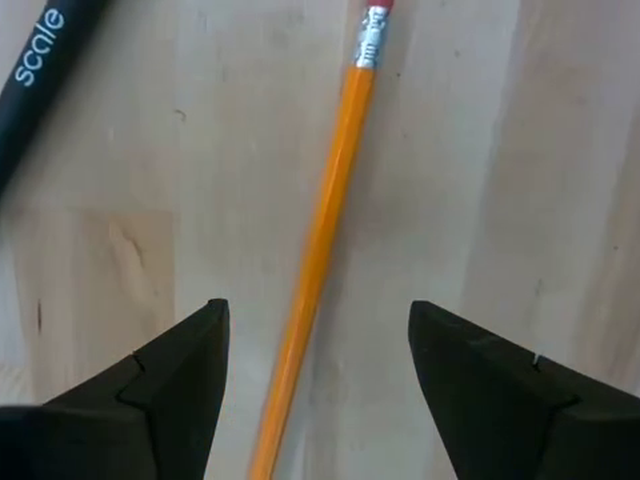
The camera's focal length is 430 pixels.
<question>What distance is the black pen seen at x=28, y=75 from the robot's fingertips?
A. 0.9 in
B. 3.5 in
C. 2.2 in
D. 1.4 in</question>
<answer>B</answer>
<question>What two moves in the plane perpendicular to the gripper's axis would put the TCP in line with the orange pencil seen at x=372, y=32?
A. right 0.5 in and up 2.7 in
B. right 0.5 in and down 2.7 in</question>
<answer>A</answer>
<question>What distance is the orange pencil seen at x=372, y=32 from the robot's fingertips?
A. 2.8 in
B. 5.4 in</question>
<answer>A</answer>
